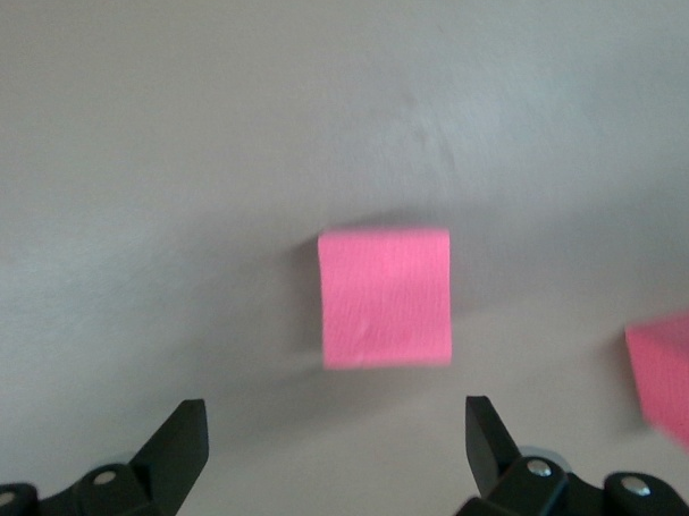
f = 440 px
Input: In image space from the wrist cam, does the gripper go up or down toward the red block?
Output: up
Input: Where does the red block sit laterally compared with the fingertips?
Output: 2.0 centimetres right
